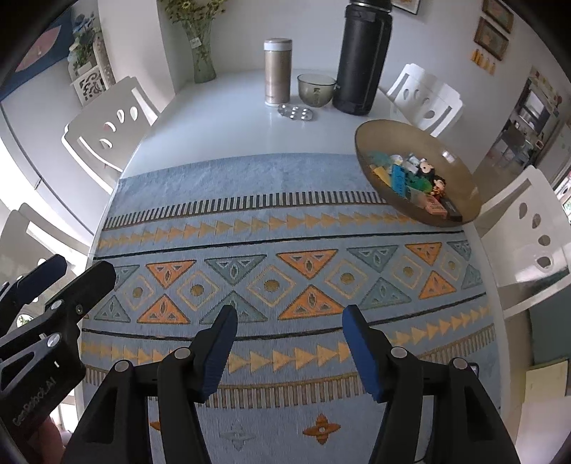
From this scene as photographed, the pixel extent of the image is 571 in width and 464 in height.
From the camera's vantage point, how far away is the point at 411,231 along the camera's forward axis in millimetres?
322

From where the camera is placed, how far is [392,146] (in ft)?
1.272

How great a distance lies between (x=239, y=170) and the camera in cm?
36.8

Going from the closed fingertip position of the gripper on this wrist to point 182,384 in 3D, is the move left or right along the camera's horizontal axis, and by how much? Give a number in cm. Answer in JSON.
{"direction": "left", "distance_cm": 3.7}

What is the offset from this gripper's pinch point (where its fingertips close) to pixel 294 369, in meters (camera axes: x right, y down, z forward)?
(0.007, 0.098, 0.101)

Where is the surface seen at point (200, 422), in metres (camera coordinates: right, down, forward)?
(-0.105, 0.203, 0.191)

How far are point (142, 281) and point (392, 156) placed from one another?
1.598ft

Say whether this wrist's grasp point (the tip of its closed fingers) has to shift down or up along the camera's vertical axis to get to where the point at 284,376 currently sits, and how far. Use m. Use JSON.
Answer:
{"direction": "down", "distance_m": 0.106}

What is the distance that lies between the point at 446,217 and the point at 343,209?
0.190 meters

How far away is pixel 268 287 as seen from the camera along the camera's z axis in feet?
0.902

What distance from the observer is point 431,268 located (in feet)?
0.962

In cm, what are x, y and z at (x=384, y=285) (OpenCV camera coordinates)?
(13.2, 4.4, 28.0)

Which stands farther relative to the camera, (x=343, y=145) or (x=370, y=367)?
(x=343, y=145)

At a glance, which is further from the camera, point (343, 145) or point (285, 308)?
point (343, 145)

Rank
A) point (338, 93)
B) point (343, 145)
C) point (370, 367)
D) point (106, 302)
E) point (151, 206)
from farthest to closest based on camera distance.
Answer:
point (338, 93)
point (343, 145)
point (151, 206)
point (106, 302)
point (370, 367)

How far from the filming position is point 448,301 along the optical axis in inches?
10.54

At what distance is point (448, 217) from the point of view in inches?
11.64

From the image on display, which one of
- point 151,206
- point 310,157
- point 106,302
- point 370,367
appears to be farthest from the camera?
point 310,157

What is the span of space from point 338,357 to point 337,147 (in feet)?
1.282

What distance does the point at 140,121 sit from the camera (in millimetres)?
524

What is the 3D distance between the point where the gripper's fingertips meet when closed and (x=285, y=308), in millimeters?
138

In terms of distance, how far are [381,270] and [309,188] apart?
173mm

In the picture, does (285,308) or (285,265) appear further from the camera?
(285,265)

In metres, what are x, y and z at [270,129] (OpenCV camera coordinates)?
(-0.039, -0.279, 0.437)

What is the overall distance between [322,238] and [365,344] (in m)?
0.235

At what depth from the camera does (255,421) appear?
0.650 feet

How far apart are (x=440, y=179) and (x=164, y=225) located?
51.4cm
